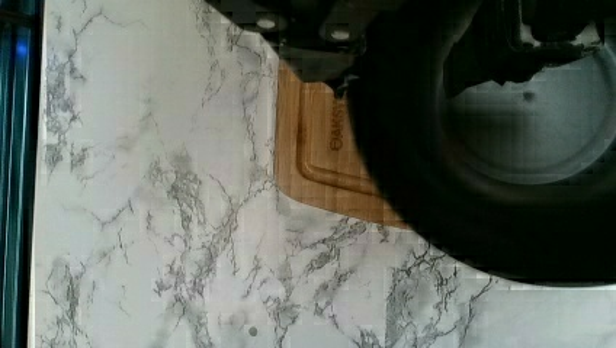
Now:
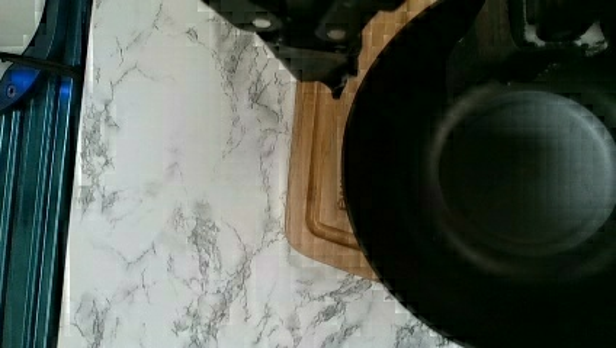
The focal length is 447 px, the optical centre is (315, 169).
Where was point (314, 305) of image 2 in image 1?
[306, 253]
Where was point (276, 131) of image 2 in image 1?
[259, 73]
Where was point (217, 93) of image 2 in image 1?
[192, 36]
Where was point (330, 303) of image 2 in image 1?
[323, 250]
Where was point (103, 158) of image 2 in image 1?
[70, 113]
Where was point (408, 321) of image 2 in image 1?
[405, 262]
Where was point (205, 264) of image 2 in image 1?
[188, 219]
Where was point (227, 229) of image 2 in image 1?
[210, 181]
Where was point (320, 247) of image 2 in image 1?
[311, 189]
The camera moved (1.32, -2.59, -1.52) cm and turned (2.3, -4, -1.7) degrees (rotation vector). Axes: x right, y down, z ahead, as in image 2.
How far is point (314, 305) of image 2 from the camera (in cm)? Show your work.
Same point in image 1: (306, 253)
Lens distortion: small
Corrected for the turn = (306, 253) rotated by (-2.3, 4, 1.7) degrees = (334, 272)
Disparity in y = 272 - 305 = -33 px
Pixels from centre = 272 - 169 = 103 px
Depth = (focal length * move down - pixels from centre * move ahead) / disparity = (447 * (-2.59) - 103 * (-1.52)) / (-33) = (-1157.73 - (-156.56)) / (-33) = -1001.17 / (-33) = 30.3 cm
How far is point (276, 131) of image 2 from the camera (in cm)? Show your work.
Same point in image 1: (259, 73)
Lens distortion: small
Corrected for the turn = (259, 73) rotated by (-2.3, 4, 1.7) degrees = (293, 91)
Disparity in y = 91 - 131 = -40 px
Pixels from centre = 91 - 169 = -78 px
Depth = (focal length * move down - pixels from centre * move ahead) / disparity = (447 * (-2.59) - (-78) * (-1.52)) / (-40) = (-1157.73 - 118.56) / (-40) = -1276.29 / (-40) = 31.9 cm
